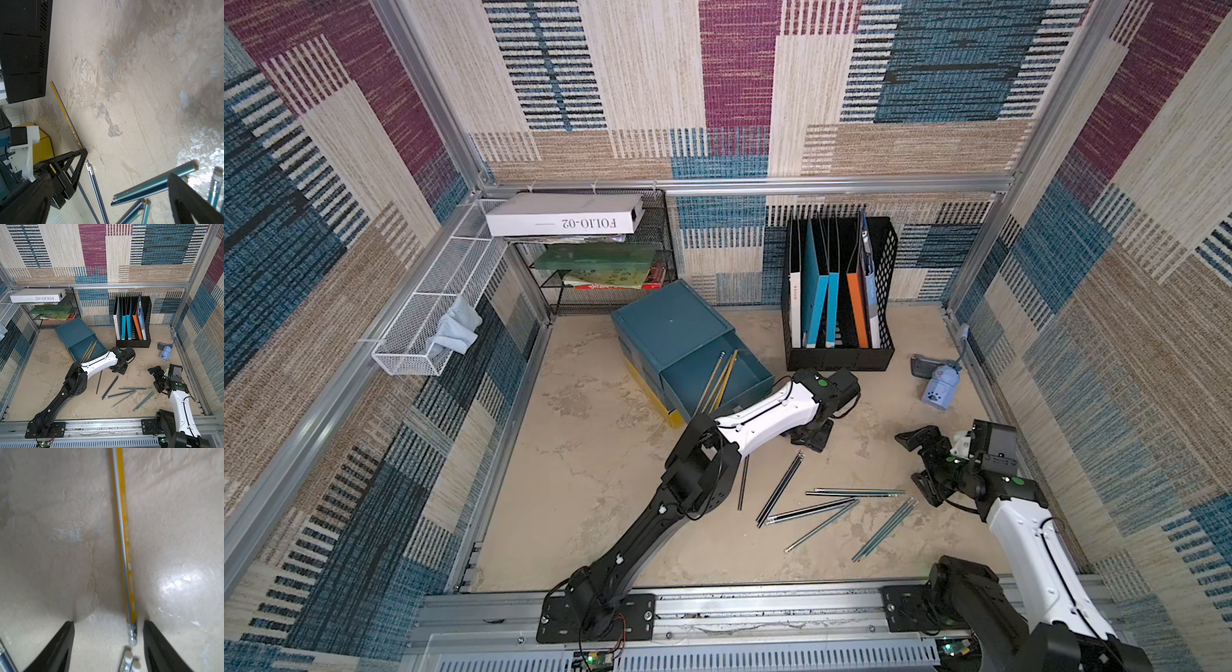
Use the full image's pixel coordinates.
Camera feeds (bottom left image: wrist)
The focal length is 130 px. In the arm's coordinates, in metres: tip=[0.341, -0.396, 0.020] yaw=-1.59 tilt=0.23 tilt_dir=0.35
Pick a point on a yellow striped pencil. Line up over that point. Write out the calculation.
Yellow striped pencil: pixel (123, 534)
Where the gripper would land: (110, 627)
Error right in the image ≈ 0.008 m
Error up in the image ≈ 0.066 m
Image right, in the arm's axes = (cos(yaw), sin(yaw)) = (cos(-1.59), sin(-1.59)) = (-0.019, -1.000)
Image up, in the arm's axes = (-sin(yaw), cos(yaw)) = (1.000, -0.019)
Move = error right * image right + error up * image up = 0.008 * (-0.019, -1.000) + 0.066 * (1.000, -0.019) = (0.066, -0.009) m
New position = tip + move = (0.341, -0.396) + (0.066, -0.009) = (0.407, -0.405) m
Length of the move = sqrt(0.066^2 + (-0.009)^2) = 0.067 m
Lined up before moving (within 0.02 m)? 0.067 >= 0.02, so no
